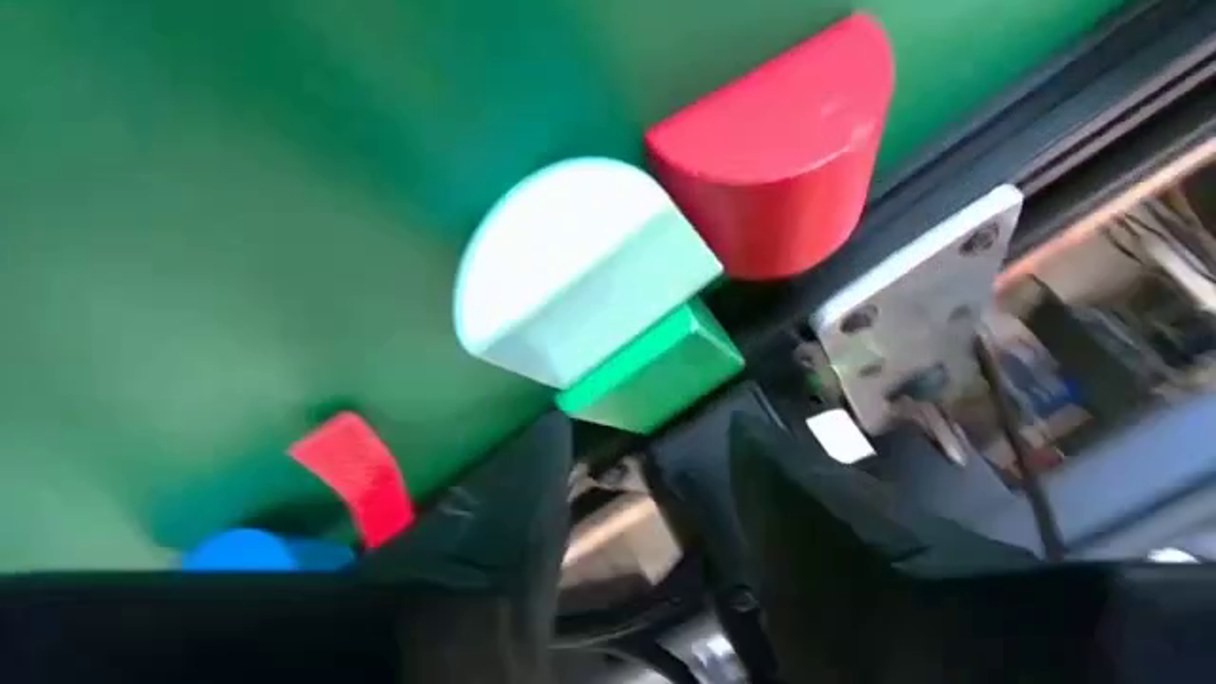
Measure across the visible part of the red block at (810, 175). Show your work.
Actual size ≈ 3.5 cm
Endpoints: (752, 71), (846, 241)
Size in the image = sqrt((846 - 752)^2 + (241 - 71)^2) = 194 px
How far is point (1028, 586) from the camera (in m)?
0.044
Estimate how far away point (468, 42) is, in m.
0.080
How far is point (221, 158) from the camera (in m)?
0.077
